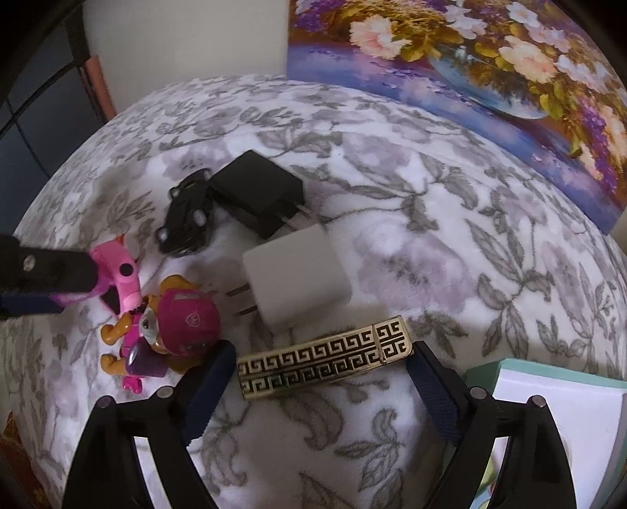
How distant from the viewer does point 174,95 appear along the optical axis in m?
0.34

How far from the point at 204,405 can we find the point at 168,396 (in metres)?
0.01

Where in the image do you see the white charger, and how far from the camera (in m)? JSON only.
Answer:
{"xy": [298, 277], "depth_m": 0.106}

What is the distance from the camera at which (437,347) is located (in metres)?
0.11

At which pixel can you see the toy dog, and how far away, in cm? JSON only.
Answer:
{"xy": [169, 328], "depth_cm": 8.5}

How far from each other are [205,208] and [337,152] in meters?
0.12

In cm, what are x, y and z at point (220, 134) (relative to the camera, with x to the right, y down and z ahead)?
(-10.6, -15.5, 21.6)

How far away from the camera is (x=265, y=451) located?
3.59 inches

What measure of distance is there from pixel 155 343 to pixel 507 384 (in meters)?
0.19

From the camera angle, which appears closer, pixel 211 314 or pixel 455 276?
pixel 211 314

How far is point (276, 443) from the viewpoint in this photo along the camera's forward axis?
0.307 ft

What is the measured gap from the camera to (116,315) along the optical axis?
0.10 metres

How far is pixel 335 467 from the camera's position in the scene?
8.7 cm

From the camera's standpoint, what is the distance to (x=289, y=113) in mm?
232

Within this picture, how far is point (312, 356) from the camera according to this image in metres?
0.10

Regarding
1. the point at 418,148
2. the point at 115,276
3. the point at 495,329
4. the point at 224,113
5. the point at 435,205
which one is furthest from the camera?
the point at 224,113

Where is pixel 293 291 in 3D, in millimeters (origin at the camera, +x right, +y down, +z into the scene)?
(-11, 7, 104)

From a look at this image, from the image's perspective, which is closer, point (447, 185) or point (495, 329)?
point (495, 329)

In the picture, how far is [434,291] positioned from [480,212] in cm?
9.2

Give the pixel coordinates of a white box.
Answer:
[560,415]

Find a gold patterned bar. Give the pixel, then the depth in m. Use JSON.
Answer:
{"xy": [325, 358], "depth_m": 0.100}
